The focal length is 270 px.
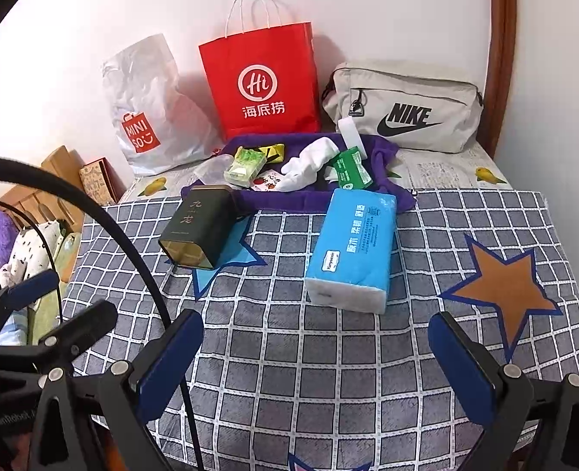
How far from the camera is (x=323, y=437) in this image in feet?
0.67

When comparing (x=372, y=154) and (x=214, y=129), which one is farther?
(x=214, y=129)

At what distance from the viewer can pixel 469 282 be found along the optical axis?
283mm

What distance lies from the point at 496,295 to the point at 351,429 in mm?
242

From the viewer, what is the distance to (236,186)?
0.47 m

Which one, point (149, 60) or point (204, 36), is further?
point (204, 36)

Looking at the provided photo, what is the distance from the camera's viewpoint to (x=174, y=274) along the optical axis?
38.2 centimetres

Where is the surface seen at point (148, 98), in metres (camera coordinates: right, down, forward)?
(-0.305, -0.285, 0.448)

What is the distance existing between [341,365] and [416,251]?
0.604ft

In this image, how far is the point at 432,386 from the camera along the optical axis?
0.20 meters

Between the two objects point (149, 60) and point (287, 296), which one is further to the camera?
point (149, 60)

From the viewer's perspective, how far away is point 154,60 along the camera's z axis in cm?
40.6

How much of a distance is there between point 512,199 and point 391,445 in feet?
1.44

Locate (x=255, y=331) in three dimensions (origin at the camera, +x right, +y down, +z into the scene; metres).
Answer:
(-0.042, 0.113, 0.299)

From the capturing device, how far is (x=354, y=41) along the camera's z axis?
50.5cm

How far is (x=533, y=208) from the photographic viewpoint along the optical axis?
12.86 inches

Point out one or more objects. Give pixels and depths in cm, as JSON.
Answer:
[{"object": "beige Nike pouch", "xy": [406, 107], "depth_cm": 46.0}, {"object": "red paper bag", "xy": [261, 81], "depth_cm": 49.1}, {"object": "white Miniso plastic bag", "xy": [147, 116], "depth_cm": 46.9}, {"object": "light green packet", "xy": [244, 165], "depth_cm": 47.0}, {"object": "blue tissue pack", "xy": [354, 245], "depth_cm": 28.7}, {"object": "dark green tin", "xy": [197, 228], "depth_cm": 35.0}]

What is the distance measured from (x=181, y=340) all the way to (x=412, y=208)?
0.39 metres
